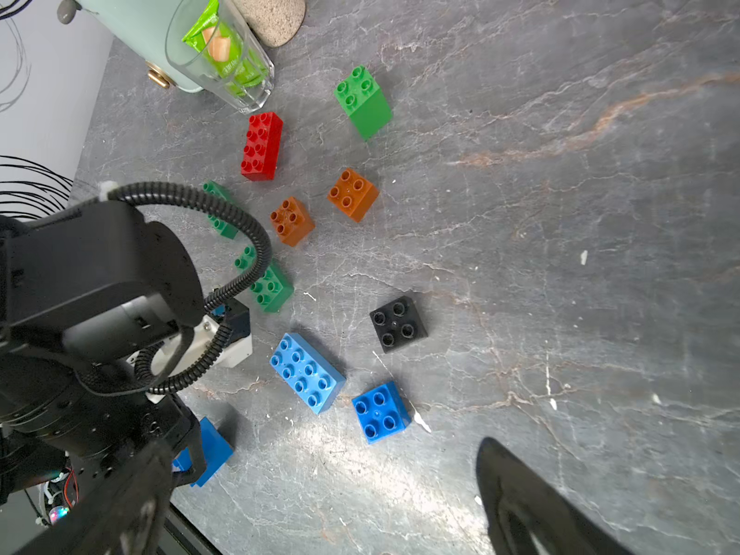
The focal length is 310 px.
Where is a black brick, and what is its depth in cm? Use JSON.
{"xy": [398, 324], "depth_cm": 23.2}
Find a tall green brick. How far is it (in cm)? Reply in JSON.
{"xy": [361, 102], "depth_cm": 25.6}
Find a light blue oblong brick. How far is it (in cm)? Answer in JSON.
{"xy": [306, 373], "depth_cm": 26.0}
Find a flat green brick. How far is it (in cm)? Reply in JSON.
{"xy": [271, 287], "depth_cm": 29.8}
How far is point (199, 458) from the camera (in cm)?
25.4
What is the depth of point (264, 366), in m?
0.31
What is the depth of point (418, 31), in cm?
28.3
